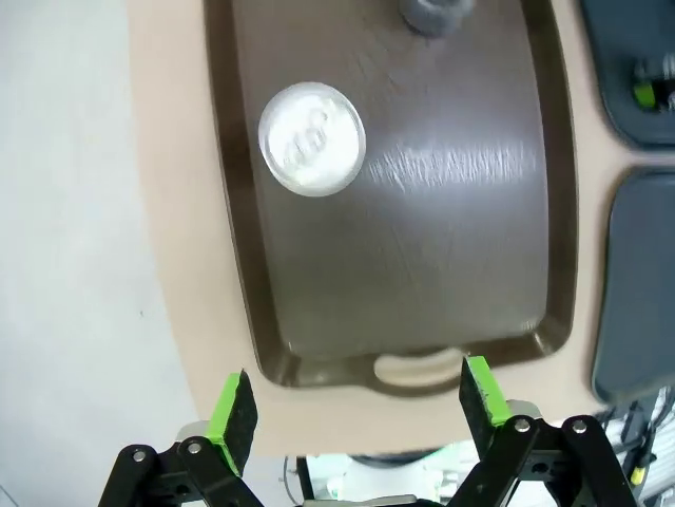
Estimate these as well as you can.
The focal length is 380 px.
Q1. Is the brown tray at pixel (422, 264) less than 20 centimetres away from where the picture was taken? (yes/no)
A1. no

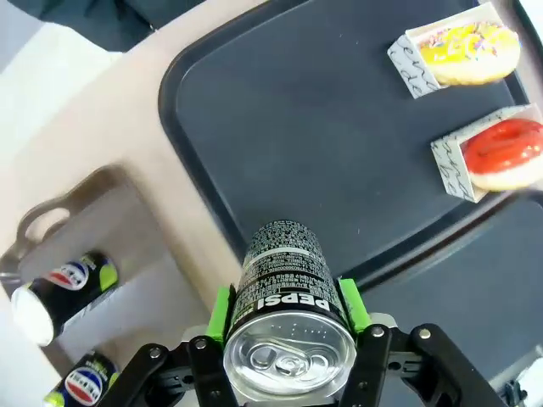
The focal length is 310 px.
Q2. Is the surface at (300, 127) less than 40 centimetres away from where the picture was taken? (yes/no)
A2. yes

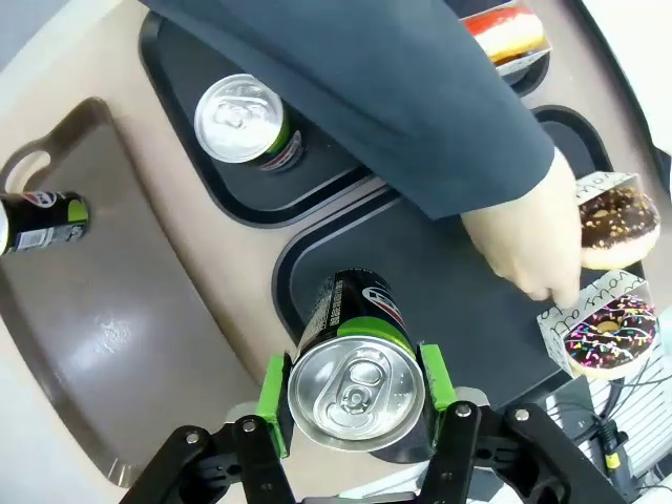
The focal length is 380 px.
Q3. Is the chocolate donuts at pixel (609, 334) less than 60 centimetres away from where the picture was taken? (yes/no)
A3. yes

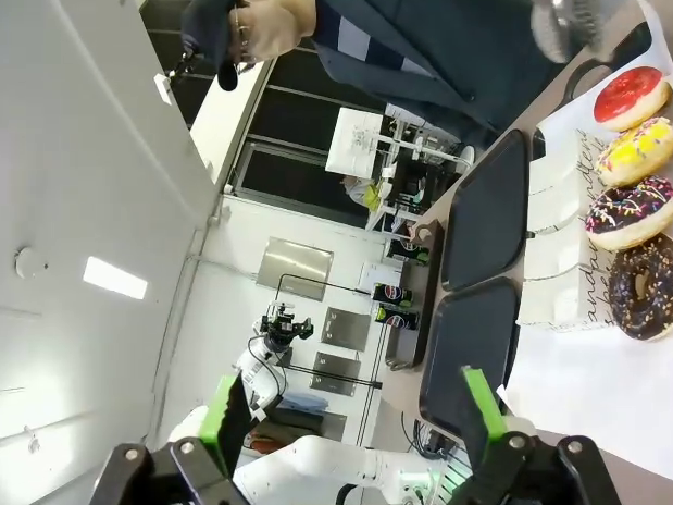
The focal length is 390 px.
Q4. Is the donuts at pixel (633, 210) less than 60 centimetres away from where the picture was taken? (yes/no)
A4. yes

